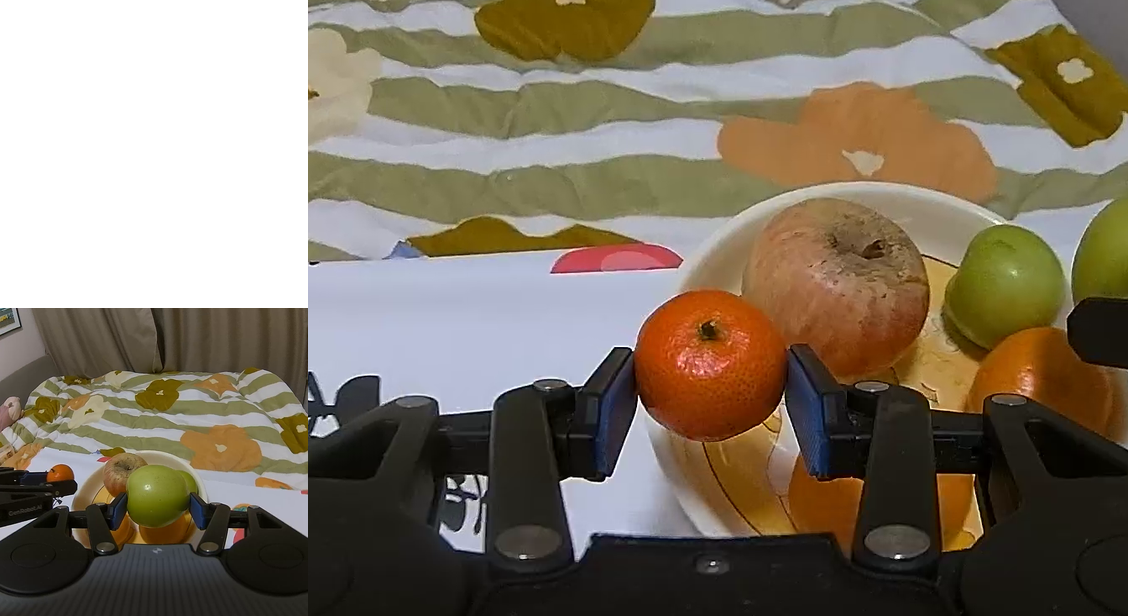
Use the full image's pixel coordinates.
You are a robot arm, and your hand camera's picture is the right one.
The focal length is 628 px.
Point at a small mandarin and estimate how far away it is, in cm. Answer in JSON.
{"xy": [710, 364], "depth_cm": 13.4}
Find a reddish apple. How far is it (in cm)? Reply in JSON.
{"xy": [836, 280], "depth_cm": 21.1}
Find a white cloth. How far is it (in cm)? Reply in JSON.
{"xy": [404, 334], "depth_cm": 26.9}
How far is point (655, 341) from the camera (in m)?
0.139
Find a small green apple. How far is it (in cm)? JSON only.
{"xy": [1004, 284], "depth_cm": 23.5}
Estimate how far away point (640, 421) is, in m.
0.245
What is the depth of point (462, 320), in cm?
27.7
